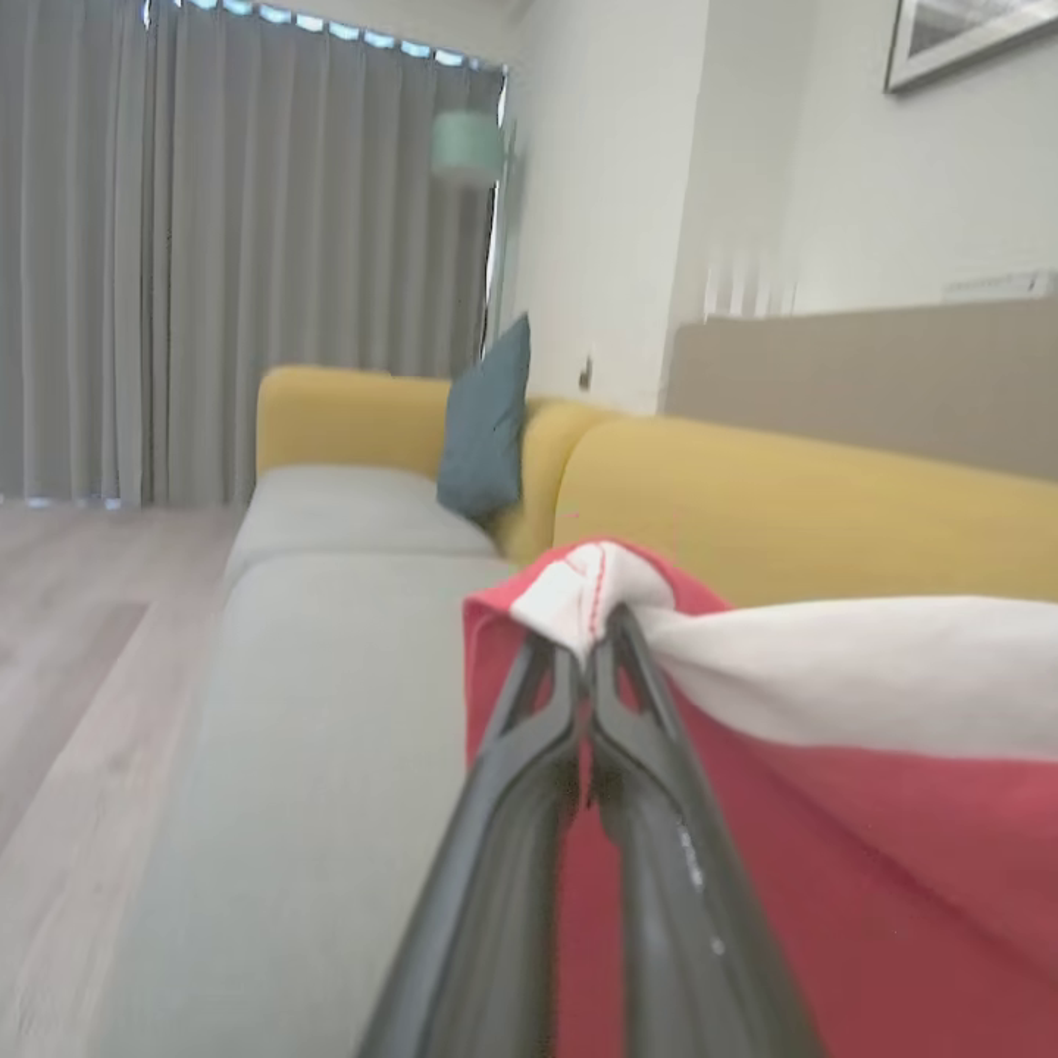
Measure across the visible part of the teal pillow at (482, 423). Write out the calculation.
True span ≈ 42.1 cm
Edge pixels: (476, 518), (488, 348)
Apparent span = sqrt((488 - 476)^2 + (518 - 348)^2) = 170 px
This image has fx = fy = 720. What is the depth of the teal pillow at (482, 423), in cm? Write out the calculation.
Depth = focal length * true span / apparent span = 720 * 42.1 / 170 = 178.3 cm
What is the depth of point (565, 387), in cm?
241.0
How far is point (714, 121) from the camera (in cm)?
163.9
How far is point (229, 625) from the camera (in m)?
1.022
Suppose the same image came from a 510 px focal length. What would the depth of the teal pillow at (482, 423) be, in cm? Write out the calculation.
Depth = focal length * true span / apparent span = 510 * 42.1 / 170 = 126.3 cm
